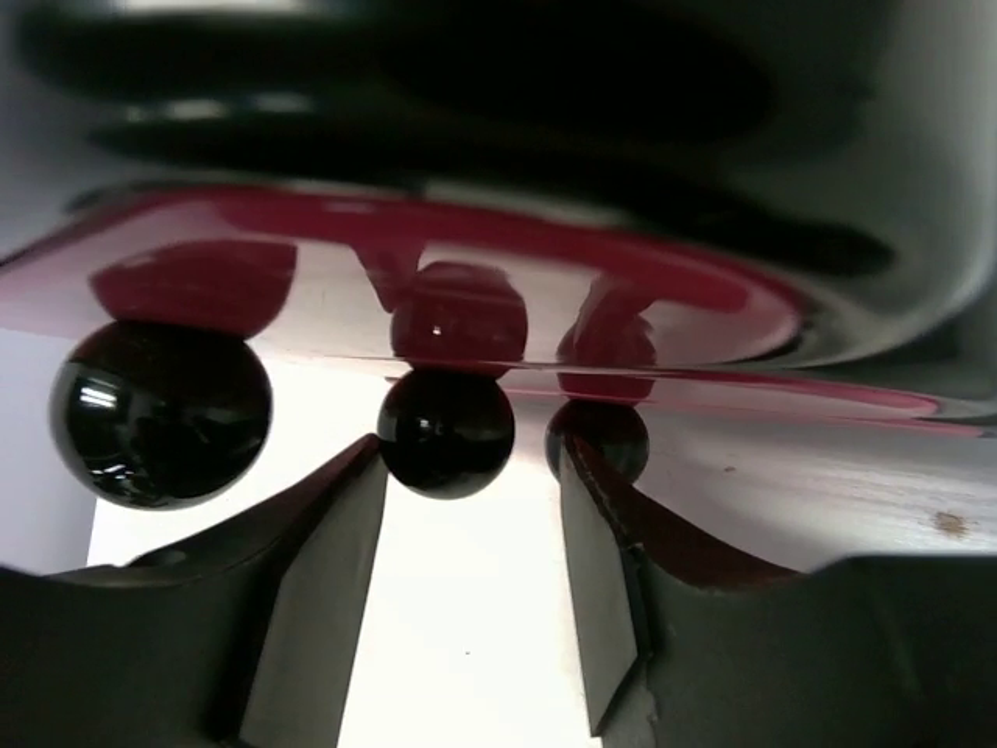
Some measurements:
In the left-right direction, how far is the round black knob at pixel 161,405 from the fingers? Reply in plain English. Laterally, the round black knob at pixel 161,405 lies away from the gripper tips by 4.0cm left.
